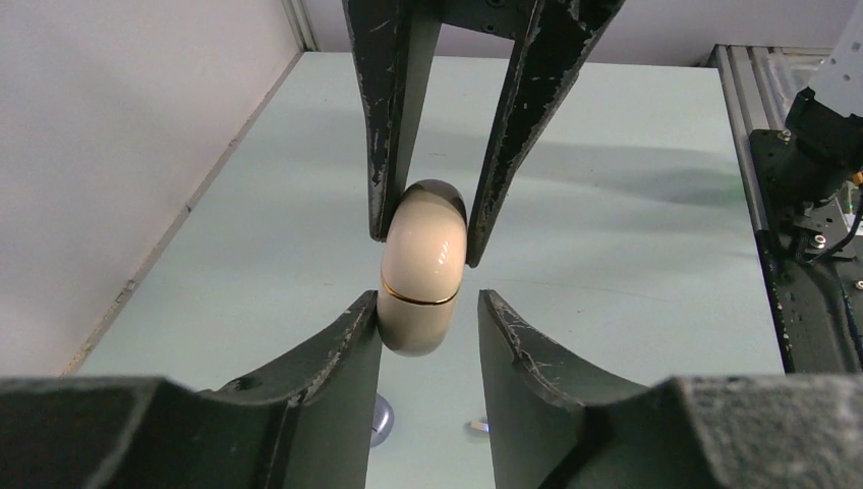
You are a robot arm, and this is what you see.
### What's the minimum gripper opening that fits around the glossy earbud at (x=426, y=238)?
22 mm

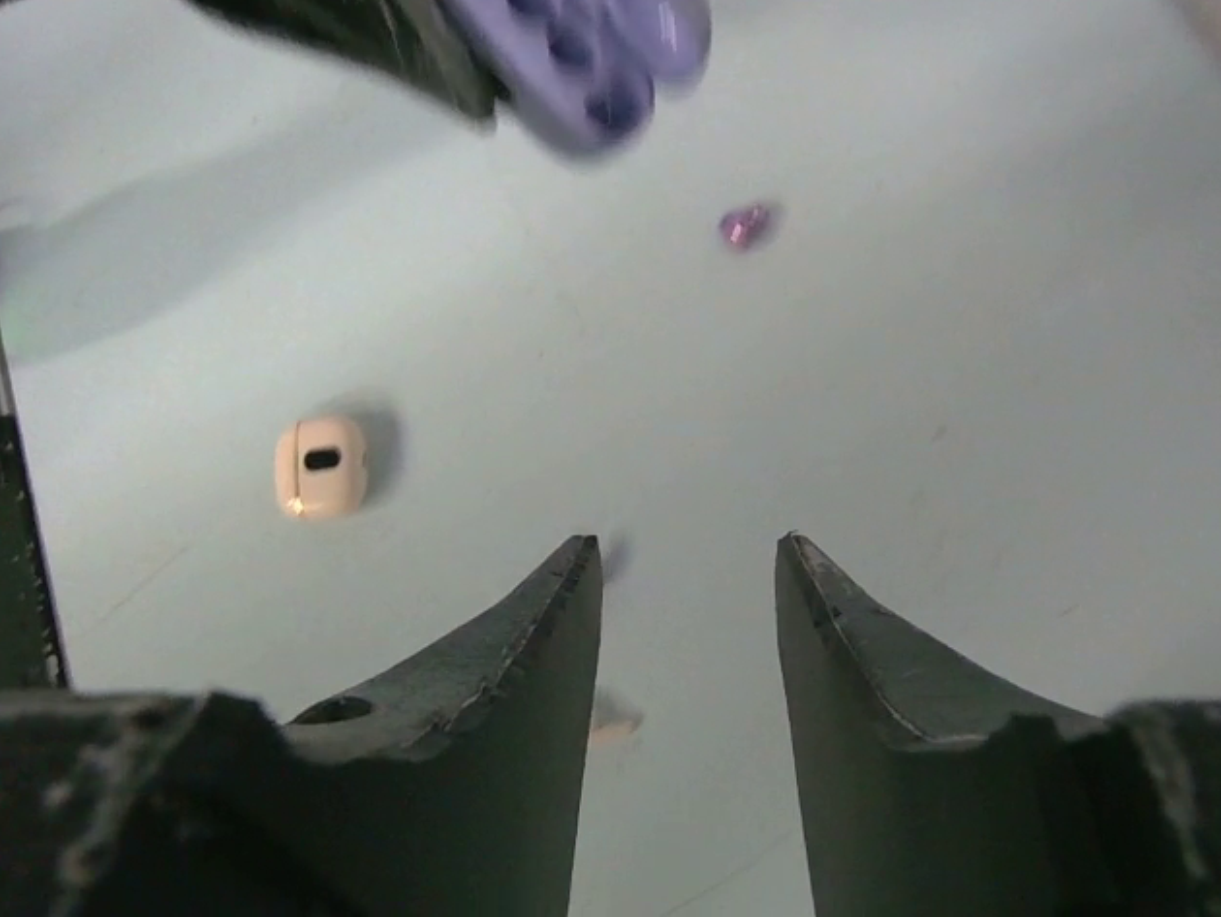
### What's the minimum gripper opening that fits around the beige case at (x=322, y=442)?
44 mm

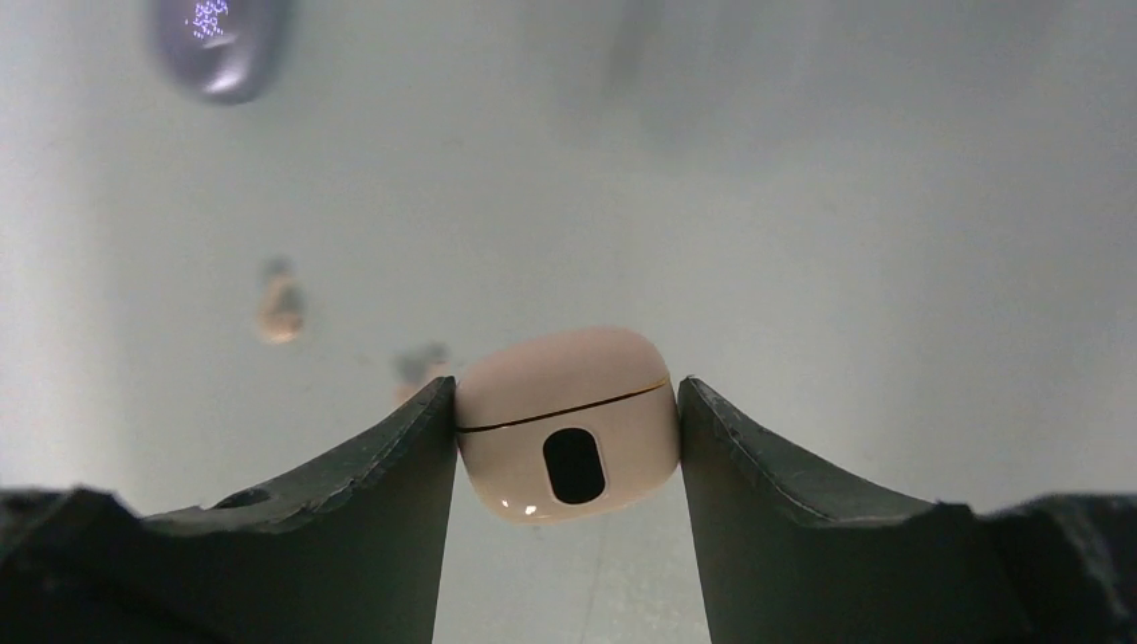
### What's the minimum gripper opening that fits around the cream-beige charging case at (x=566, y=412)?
50 mm

